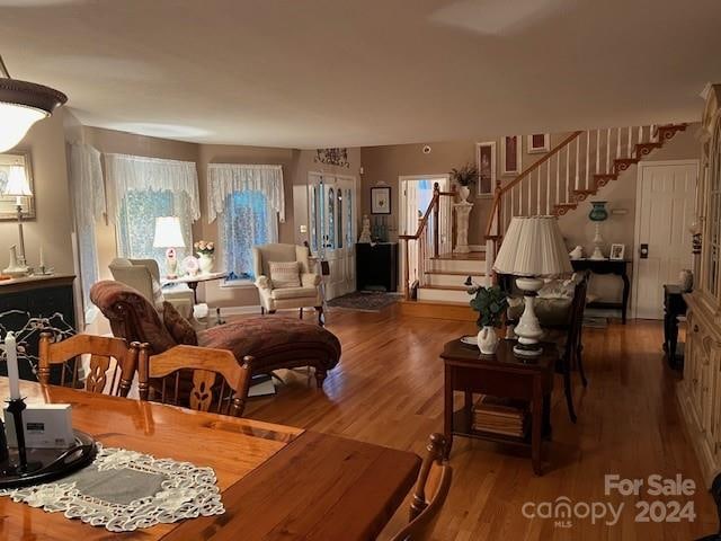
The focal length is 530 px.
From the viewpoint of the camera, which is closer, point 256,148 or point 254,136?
point 254,136

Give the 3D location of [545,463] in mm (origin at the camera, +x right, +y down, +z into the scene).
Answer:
(1060, 1105, 3004)

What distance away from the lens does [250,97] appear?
4.05 meters

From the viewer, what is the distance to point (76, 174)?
199 inches

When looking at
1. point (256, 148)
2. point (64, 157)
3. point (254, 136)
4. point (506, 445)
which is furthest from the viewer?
point (256, 148)

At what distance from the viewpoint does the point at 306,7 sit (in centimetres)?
226

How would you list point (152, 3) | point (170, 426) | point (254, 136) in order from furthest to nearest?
point (254, 136) → point (152, 3) → point (170, 426)

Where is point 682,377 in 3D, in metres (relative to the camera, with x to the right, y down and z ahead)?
(2.74, 0.91, 4.47)

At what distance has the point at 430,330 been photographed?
6.39 m

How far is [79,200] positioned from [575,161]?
6166 millimetres

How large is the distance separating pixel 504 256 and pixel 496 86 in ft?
4.64

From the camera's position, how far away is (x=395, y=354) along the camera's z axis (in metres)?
5.36

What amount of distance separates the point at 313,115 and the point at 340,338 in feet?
8.43

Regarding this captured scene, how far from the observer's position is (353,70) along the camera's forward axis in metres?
3.27

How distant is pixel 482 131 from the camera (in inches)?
229

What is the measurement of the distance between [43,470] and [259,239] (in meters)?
6.41

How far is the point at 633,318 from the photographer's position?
6.84 metres

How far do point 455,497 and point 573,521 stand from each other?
55 cm

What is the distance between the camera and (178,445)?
1487 millimetres

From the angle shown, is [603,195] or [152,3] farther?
[603,195]

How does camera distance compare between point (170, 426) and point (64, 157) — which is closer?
point (170, 426)

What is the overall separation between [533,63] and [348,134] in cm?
306

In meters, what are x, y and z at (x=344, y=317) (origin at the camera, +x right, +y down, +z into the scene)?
(-0.23, 0.65, 7.28)
